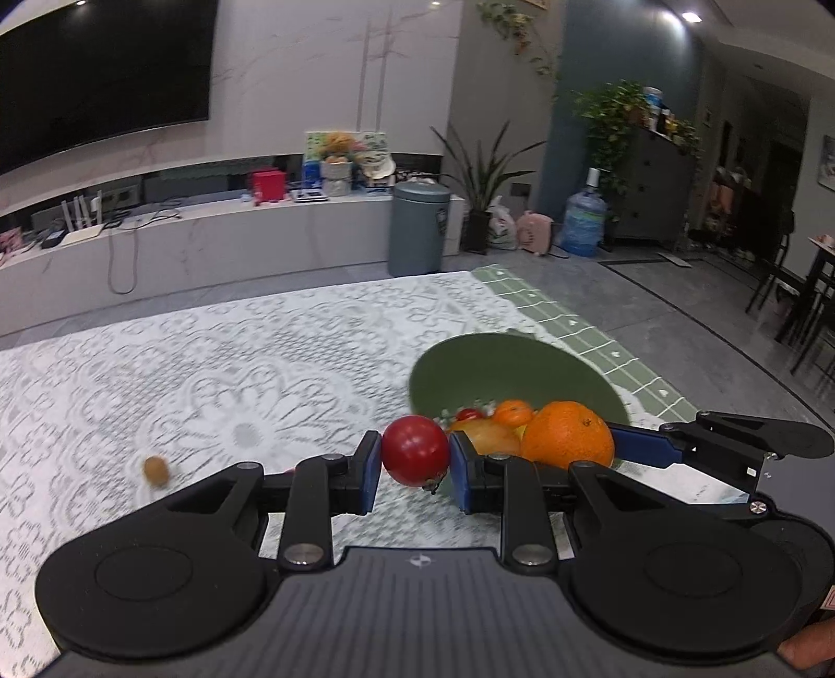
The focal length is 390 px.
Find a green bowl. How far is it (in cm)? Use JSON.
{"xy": [462, 370], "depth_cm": 39.4}
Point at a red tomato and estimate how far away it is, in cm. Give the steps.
Position in the image: (416, 446)
Edge pixels: (415, 415), (415, 486)
Apparent span = 486 - 415 = 71 px
Real span ≈ 2.8 cm
Depth = focal length × real span / apparent span = 390 × 2.8 / 71 = 15.4 cm
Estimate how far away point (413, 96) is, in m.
1.677
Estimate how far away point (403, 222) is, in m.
1.578
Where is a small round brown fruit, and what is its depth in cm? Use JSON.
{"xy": [155, 467], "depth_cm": 27.2}
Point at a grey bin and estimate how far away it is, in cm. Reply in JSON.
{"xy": [418, 205], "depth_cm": 151.1}
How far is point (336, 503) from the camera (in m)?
0.100
